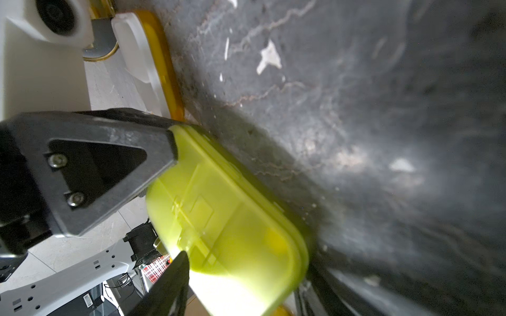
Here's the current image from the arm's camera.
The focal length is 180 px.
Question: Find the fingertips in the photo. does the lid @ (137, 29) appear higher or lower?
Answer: Higher.

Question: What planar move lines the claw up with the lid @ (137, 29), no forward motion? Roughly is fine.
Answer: 3in to the left and 4in up.

